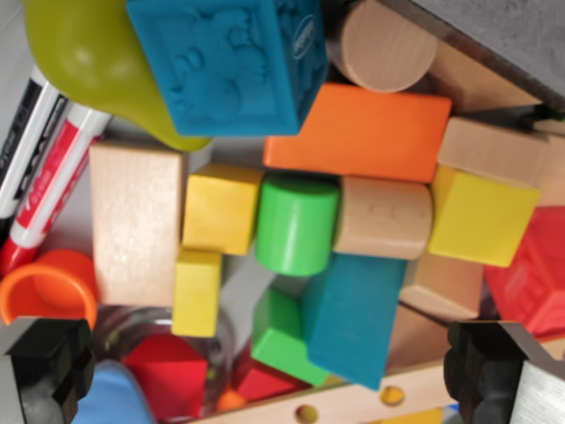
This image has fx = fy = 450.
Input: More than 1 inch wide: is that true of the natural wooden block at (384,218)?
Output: yep
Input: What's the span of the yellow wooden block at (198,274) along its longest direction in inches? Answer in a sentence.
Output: End to end, the yellow wooden block at (198,274) spans about 2 inches.
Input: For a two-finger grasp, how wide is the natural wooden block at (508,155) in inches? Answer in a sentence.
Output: The true width of the natural wooden block at (508,155) is 1 inch.
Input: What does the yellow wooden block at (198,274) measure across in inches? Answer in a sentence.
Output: A grasp on the yellow wooden block at (198,274) requires a jaw opening of about 1 inch.
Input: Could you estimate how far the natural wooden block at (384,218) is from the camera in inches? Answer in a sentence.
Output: Seen from the camera, the natural wooden block at (384,218) lies at a depth of 9 inches.
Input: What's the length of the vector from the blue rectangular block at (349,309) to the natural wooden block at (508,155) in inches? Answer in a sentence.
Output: Measured point to point, the blue rectangular block at (349,309) and the natural wooden block at (508,155) are 4 inches apart.
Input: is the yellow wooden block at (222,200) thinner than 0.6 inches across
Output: nope
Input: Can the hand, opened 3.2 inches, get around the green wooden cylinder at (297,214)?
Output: yep
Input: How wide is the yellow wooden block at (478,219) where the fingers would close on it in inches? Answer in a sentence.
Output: The real-world width of the yellow wooden block at (478,219) is close to 2 inches.
